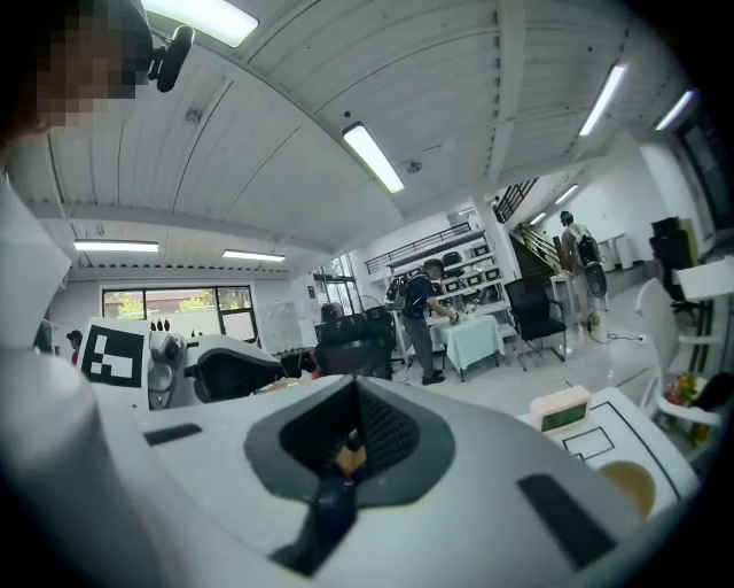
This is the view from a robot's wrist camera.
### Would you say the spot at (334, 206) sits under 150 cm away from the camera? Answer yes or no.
No

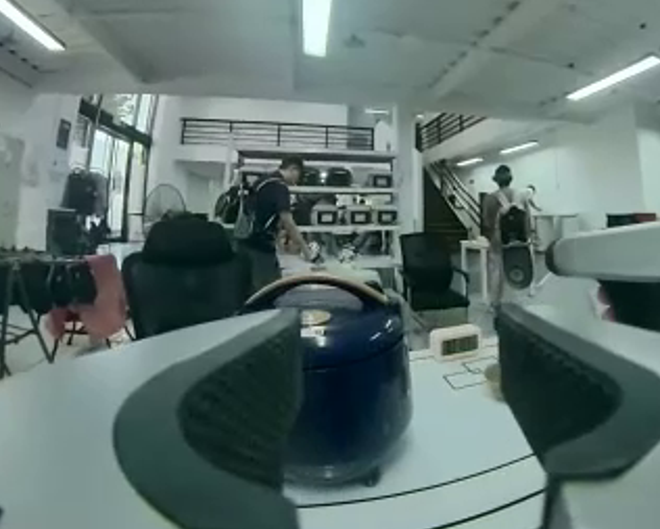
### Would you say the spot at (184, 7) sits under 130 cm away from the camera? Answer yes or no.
No

